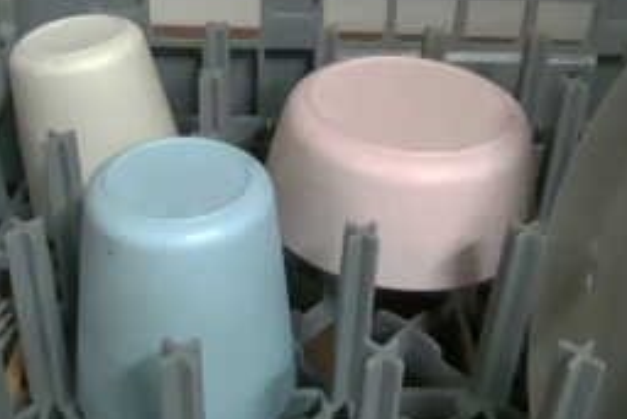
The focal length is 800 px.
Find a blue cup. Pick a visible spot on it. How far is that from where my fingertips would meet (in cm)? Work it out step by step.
Where the fingertips would meet: at (294, 417), depth: about 9.5 cm
Blue cup: at (182, 241), depth: about 22.0 cm
Forward = object depth - fingertip depth = 22.0 - 9.5 = 12.5 cm
Right of the fingertips: about -3.1 cm
Down from the fingertips: about -0.3 cm
Straight-line distance = sqrt(forward^2 + right^2 + down^2) = sqrt(12.5^2 + (-3.1)^2 + (-0.3)^2) = 12.9 cm
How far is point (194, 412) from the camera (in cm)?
21.2
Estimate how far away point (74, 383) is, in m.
0.28
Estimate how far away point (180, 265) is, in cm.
22.2
